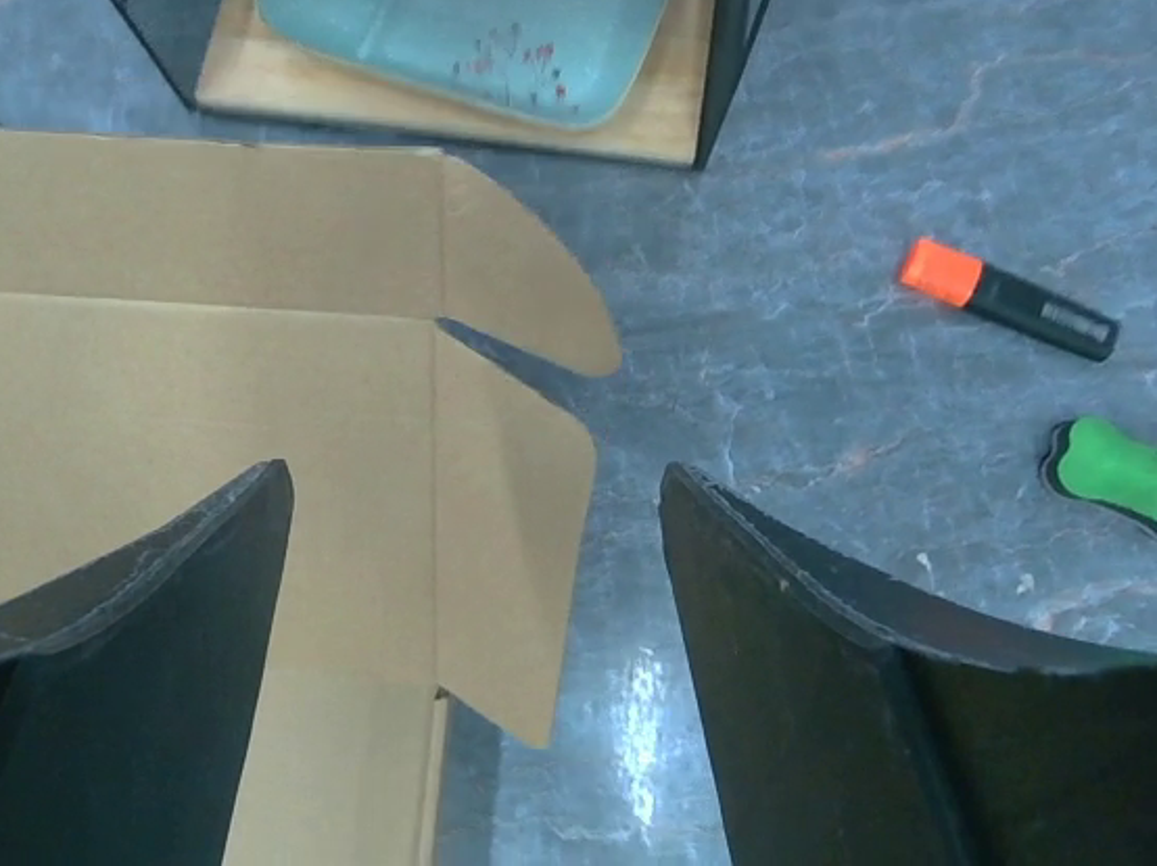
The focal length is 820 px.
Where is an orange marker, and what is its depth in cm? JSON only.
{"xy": [1007, 301], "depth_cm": 40.6}
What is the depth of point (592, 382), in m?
0.426
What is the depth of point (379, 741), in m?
0.389
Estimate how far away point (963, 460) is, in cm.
40.4
